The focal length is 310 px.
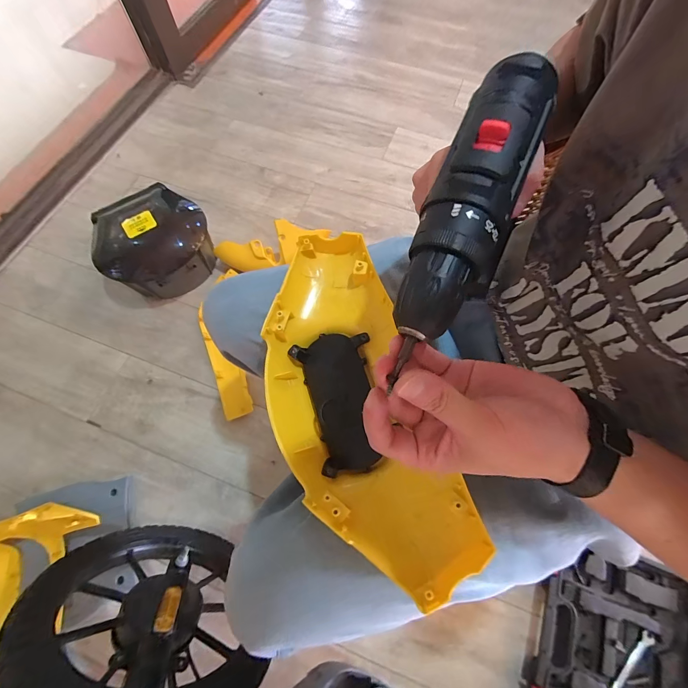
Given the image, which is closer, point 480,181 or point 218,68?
point 480,181

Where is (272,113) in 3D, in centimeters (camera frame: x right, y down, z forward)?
(-29.1, -93.7, 127.0)

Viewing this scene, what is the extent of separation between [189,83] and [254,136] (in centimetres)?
46.3

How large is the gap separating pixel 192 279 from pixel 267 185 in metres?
0.466

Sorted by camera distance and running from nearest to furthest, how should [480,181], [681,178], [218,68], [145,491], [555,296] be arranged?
[480,181] < [681,178] < [555,296] < [145,491] < [218,68]

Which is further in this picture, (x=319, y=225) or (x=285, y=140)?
(x=285, y=140)

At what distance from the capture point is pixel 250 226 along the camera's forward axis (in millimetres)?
1044

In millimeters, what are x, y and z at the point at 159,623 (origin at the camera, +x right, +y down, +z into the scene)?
(-240, 363, 407)

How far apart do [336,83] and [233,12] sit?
0.635 metres

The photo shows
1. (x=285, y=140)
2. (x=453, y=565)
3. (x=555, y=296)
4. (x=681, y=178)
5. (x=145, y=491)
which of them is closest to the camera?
(x=681, y=178)

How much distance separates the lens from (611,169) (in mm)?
238

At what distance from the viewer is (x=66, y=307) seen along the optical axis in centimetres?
90.3

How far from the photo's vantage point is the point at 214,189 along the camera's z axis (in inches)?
43.04

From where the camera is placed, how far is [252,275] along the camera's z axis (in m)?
0.406

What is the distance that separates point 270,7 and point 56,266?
1.607 metres

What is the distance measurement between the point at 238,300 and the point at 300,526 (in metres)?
0.256

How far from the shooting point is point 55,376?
833 millimetres

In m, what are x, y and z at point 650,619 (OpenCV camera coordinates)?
(0.643, 0.579, 0.657)

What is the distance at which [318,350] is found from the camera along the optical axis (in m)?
0.380

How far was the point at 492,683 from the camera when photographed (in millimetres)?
636

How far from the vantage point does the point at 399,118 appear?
4.230 ft

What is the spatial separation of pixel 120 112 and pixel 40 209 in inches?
19.18

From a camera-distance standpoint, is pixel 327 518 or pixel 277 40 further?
pixel 277 40
